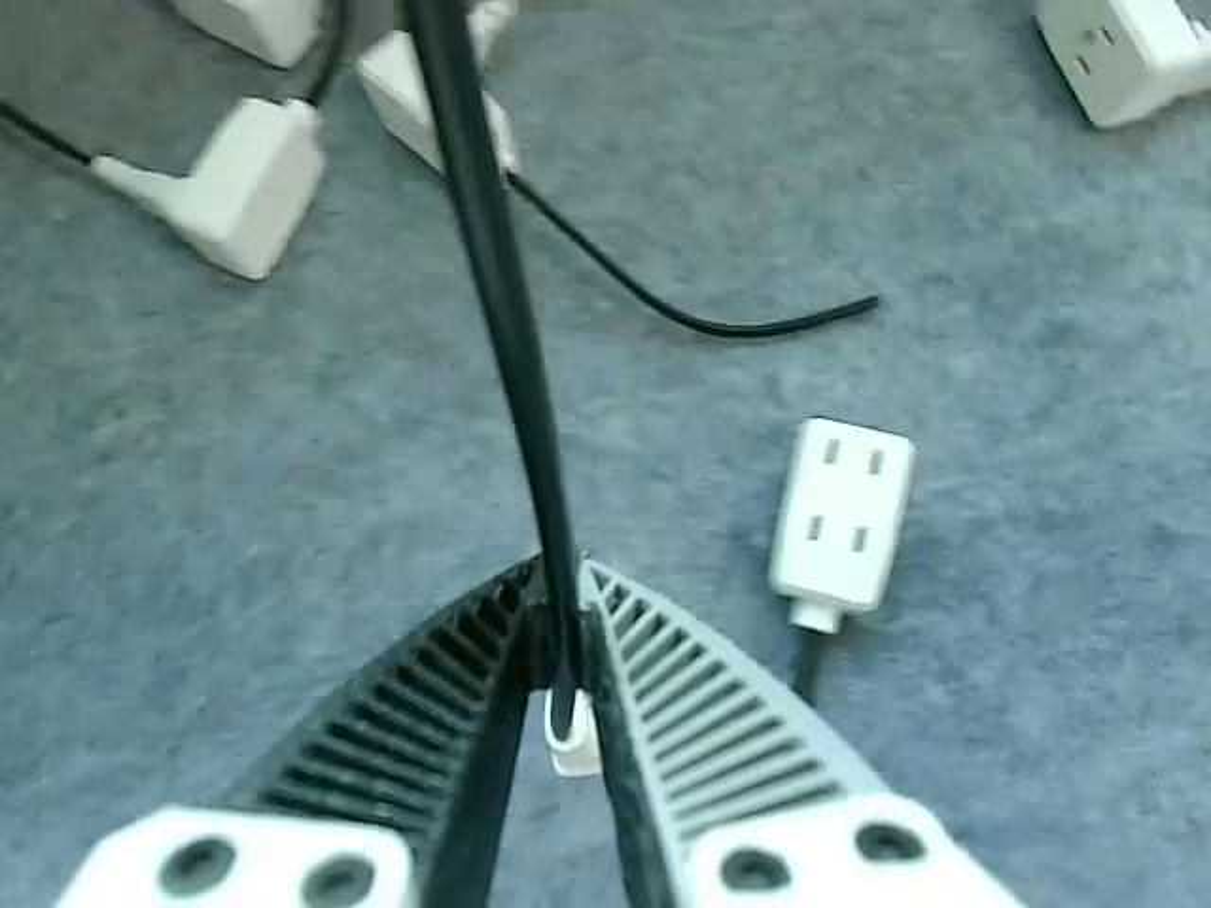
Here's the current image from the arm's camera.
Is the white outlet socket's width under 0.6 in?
No.
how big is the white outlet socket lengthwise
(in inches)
2.2 in.
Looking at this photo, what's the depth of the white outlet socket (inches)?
9.0 in.
